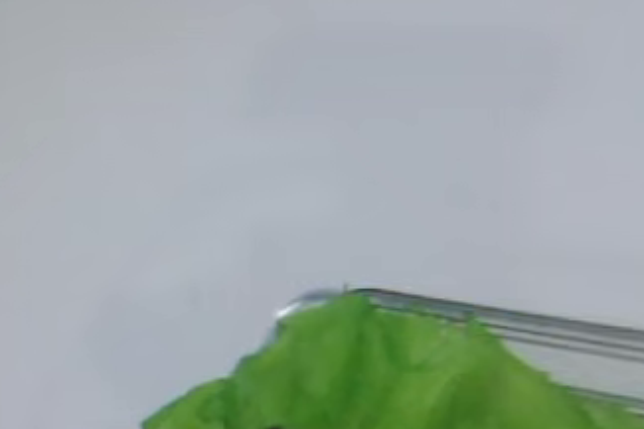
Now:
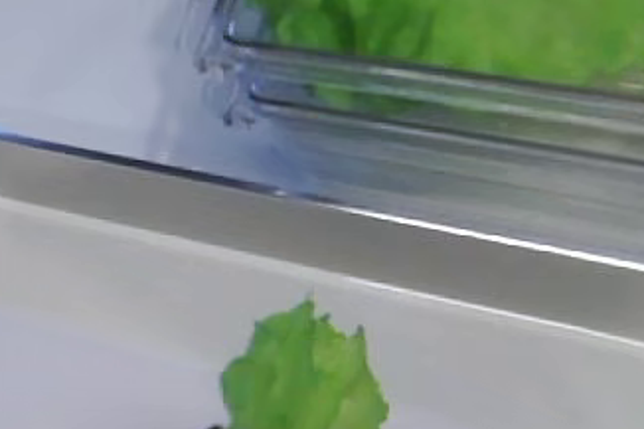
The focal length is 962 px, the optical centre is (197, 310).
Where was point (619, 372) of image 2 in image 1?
out of view
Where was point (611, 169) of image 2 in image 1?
out of view
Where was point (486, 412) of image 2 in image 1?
out of view
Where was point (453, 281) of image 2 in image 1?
out of view
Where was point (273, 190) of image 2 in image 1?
out of view
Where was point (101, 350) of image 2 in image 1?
out of view
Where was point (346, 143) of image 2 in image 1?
out of view
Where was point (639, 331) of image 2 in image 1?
out of view
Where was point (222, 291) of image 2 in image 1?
out of view
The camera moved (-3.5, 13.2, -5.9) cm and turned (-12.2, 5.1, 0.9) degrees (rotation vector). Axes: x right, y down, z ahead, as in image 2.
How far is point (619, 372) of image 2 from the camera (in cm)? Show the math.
In image 1: out of view, so can't triangulate
Estimated depth ≈ 22.7 cm
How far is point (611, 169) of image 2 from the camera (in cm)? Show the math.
In image 1: out of view, so can't triangulate
Estimated depth ≈ 20.3 cm
